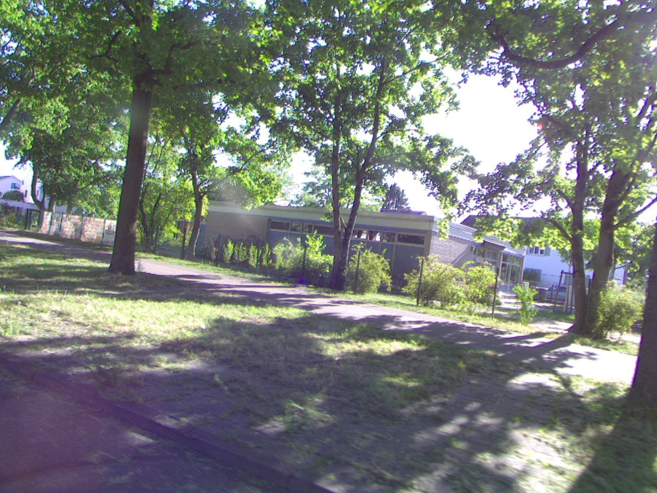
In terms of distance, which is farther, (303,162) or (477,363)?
(303,162)

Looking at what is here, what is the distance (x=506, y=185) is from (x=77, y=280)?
12.2m

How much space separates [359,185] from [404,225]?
20.0 ft

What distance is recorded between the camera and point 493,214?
16.1m

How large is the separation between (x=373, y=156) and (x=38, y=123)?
16.1m

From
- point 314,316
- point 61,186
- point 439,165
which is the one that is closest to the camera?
point 314,316

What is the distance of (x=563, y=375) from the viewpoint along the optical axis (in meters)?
7.74

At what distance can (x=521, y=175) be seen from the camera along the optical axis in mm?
16520

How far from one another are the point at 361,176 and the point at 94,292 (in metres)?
11.2

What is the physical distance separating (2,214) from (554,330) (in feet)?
118

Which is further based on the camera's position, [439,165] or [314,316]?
[439,165]

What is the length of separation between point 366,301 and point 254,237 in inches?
563

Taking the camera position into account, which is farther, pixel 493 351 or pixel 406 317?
pixel 406 317

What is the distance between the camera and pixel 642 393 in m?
5.66

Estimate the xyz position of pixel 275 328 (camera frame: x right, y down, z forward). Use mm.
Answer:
(-954, 1435, 8900)

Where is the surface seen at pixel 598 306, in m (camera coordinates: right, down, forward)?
(7.57, 1.60, 13.41)

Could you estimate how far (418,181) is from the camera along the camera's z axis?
1866 centimetres

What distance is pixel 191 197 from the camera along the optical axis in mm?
26459

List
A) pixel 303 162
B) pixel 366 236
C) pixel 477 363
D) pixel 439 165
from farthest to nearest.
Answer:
pixel 366 236 > pixel 303 162 > pixel 439 165 > pixel 477 363

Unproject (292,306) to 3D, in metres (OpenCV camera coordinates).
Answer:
(-0.90, 1.45, 12.20)

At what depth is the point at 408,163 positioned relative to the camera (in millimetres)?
18689

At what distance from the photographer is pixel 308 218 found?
28254mm

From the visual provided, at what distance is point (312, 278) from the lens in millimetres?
19792
